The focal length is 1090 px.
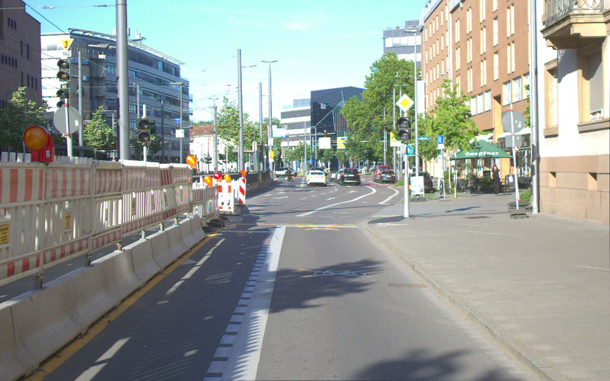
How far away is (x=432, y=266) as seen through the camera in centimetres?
1638

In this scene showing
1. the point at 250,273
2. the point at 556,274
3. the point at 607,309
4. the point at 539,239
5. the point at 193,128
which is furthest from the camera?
the point at 193,128

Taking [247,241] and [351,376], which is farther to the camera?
[247,241]

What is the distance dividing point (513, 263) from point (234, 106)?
5561cm

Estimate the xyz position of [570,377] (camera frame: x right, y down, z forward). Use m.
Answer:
(1.91, 1.35, 7.75)

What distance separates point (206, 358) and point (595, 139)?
760 inches

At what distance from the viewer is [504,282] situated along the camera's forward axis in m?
13.9

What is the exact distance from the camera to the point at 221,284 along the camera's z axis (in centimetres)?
1435

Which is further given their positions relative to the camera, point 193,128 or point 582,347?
point 193,128

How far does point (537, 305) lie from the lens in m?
11.5

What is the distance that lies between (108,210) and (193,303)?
1446 mm

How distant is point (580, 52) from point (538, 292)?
1619 cm

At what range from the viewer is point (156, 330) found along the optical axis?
10.2m

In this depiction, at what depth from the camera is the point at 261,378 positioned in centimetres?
803

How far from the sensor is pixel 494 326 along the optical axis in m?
10.3

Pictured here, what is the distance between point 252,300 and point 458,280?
2.99 metres

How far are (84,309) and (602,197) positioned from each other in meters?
18.1

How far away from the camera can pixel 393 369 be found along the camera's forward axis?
8.42 meters

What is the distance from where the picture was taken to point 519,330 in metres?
9.90

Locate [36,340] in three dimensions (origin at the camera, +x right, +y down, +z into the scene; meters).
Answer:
(-2.03, 1.16, 8.29)

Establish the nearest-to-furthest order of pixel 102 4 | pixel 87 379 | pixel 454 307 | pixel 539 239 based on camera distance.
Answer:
1. pixel 87 379
2. pixel 454 307
3. pixel 539 239
4. pixel 102 4

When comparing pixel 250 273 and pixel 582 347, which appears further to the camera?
pixel 250 273

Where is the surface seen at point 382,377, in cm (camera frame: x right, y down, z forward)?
(60, 142, 814)
